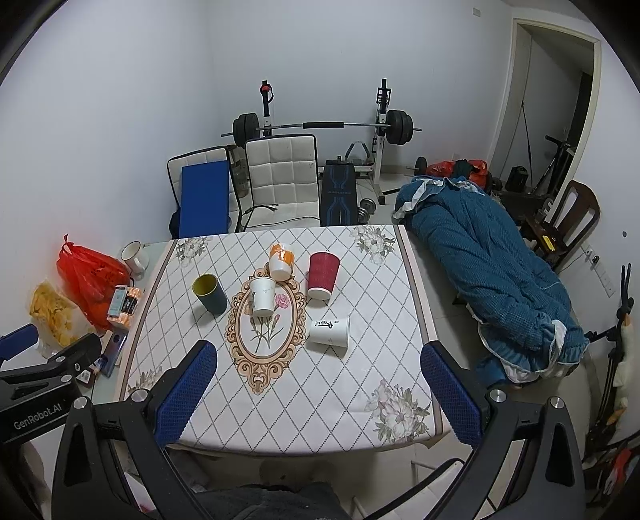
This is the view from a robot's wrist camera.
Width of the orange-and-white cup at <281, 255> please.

70 mm

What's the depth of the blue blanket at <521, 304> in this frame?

915 mm

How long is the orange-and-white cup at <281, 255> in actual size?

111 mm

